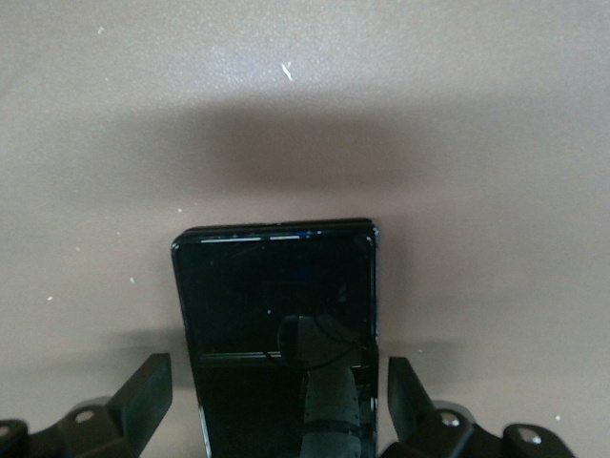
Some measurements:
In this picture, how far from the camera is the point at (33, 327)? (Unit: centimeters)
14.4
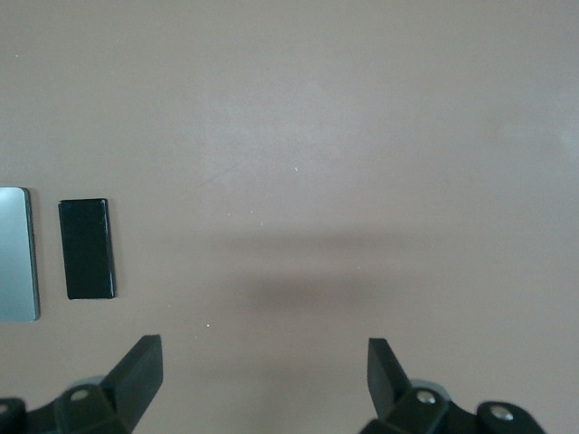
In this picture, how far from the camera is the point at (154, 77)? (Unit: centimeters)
51.4
